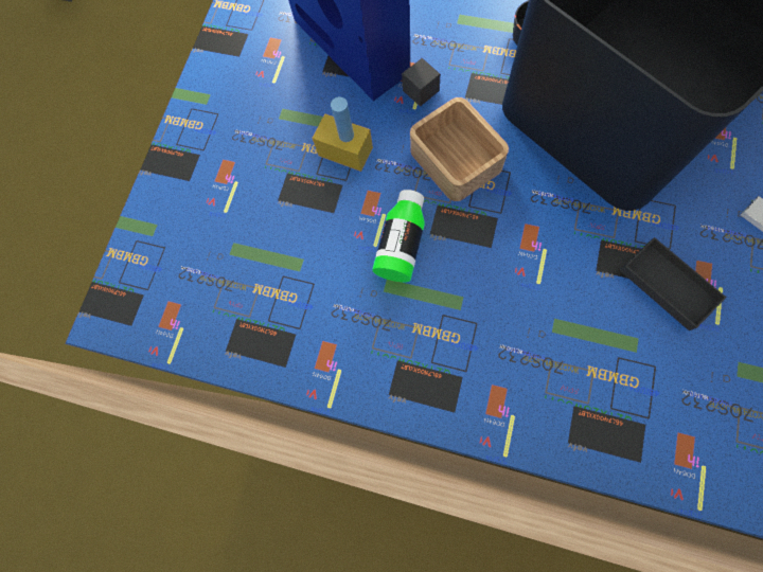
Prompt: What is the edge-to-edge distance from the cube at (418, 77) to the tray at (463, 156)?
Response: ~3.9 cm

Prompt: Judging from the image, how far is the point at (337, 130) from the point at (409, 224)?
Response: ~14.3 cm

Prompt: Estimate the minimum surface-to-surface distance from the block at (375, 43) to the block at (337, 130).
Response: ~6.4 cm

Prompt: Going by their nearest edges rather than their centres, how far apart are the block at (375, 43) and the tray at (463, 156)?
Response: ~8.5 cm

